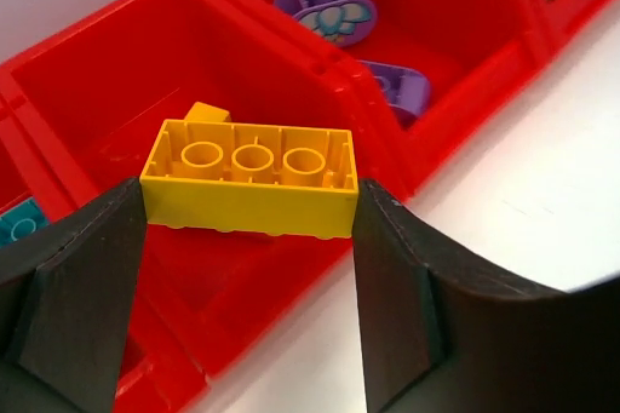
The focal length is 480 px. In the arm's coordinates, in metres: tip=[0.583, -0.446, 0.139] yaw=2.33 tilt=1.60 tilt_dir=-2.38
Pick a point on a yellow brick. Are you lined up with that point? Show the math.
Yellow brick: pixel (251, 179)
Where the gripper would land, going straight down: (243, 190)
Offset right in the image ≈ 0.004 m
Offset up in the image ≈ -0.007 m, ignoring height (the point only appears above the landing spot because of the viewpoint)
Image right, in the arm's axes = (cos(yaw), sin(yaw)) = (cos(2.33), sin(2.33)) = (-0.688, 0.725)
Image up, in the arm's axes = (-sin(yaw), cos(yaw)) = (-0.725, -0.688)
Move = offset right × image right + offset up × image up = 0.004 × (-0.688, 0.725) + (-0.007) × (-0.725, -0.688) = (0.002, 0.008) m
New position = tip + move = (0.583, -0.446) + (0.002, 0.008) = (0.585, -0.438) m
Length of the move = √(0.002² + 0.008²) = 0.008 m
Lined up (within 0.02 m)? 0.008 < 0.02, so yes
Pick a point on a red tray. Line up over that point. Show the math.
Red tray: pixel (459, 45)
Where the gripper would land, going straight down: (243, 190)
Offset right in the image ≈ 0.119 m
Offset up in the image ≈ 0.147 m
Image right, in the arm's axes = (cos(yaw), sin(yaw)) = (cos(2.33), sin(2.33)) = (-0.688, 0.725)
Image up, in the arm's axes = (-sin(yaw), cos(yaw)) = (-0.725, -0.688)
Move = offset right × image right + offset up × image up = 0.119 × (-0.688, 0.725) + 0.147 × (-0.725, -0.688) = (-0.188, -0.015) m
New position = tip + move = (0.583, -0.446) + (-0.188, -0.015) = (0.395, -0.461) m
Length of the move = √((-0.188)² + (-0.015)²) = 0.189 m
Lined up to begin with (within 0.02 m)? 0.189 ≥ 0.02, so no
